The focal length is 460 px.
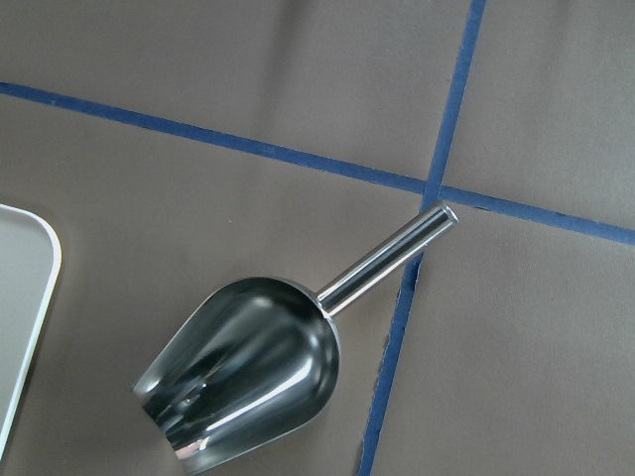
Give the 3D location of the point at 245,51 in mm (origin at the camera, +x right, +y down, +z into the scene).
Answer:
(-54, -137, 339)

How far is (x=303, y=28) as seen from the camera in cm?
33.8

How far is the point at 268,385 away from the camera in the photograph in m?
0.290

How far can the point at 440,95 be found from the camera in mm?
327

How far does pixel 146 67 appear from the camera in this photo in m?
0.342

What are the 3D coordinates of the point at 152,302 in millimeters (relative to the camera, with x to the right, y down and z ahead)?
(-118, 47, 326)

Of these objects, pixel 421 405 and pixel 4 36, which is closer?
pixel 421 405

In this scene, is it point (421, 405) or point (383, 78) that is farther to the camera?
point (383, 78)

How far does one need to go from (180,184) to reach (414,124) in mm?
174

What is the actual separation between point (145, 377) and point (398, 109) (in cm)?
25.2

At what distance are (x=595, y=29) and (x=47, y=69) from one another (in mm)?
405

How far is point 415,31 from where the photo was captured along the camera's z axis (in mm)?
333

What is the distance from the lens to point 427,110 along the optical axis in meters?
0.327

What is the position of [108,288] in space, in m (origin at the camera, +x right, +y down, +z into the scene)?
(-0.150, 0.037, 0.328)

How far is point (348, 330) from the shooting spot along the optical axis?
1.040 feet

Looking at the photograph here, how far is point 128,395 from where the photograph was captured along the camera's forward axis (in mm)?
321

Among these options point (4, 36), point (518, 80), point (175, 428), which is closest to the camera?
point (175, 428)

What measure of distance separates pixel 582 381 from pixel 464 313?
0.291ft

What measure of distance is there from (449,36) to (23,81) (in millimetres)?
321

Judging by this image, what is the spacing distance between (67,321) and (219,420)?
0.438ft

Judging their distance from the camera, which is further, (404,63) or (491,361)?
(404,63)

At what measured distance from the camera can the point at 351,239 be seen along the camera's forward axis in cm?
32.2

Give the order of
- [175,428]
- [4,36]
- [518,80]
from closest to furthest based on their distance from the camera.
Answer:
1. [175,428]
2. [518,80]
3. [4,36]
